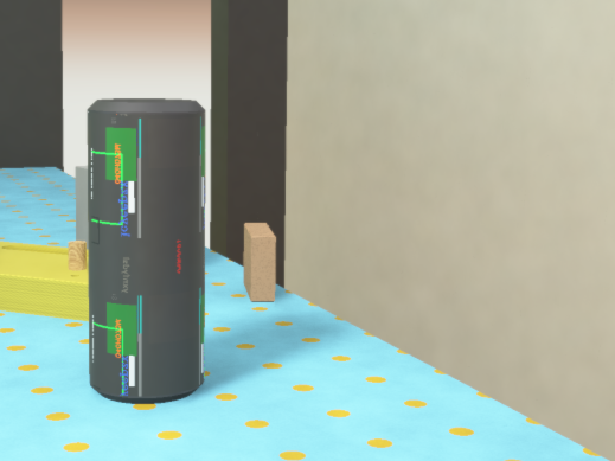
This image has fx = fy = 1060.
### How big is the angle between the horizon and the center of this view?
9°

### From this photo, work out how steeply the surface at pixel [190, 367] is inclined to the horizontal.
90°

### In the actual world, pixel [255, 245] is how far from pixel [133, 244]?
0.213m

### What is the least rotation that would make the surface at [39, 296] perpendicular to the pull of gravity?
90°

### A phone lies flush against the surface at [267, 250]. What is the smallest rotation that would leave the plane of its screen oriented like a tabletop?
90°

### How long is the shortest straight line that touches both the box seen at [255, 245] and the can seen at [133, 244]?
0.156m

